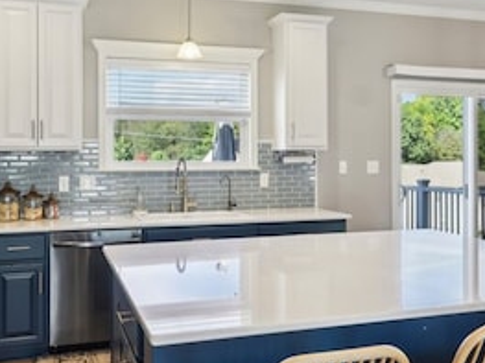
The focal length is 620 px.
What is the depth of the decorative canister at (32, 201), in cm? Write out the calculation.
Edges: (32, 186), (32, 220)
True size: about 23.8 cm
Size in the image = 220 - 186 = 34 px
Distance from the camera = focal length * true size / size in the image = 620 * 23.8 / 34 = 434.0 cm
